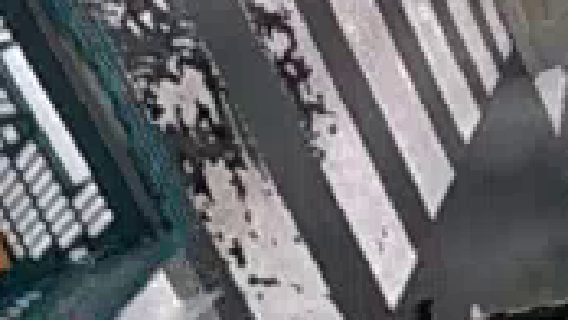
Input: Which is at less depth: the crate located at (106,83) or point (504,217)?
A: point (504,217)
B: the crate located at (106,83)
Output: B
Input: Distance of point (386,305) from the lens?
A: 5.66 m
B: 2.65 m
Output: B
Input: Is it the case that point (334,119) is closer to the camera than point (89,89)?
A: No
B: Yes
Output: A
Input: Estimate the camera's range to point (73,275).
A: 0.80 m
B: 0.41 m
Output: B
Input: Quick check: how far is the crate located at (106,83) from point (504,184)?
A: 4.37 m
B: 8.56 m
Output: A
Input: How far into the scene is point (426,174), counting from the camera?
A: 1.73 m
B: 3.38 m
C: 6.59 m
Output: B
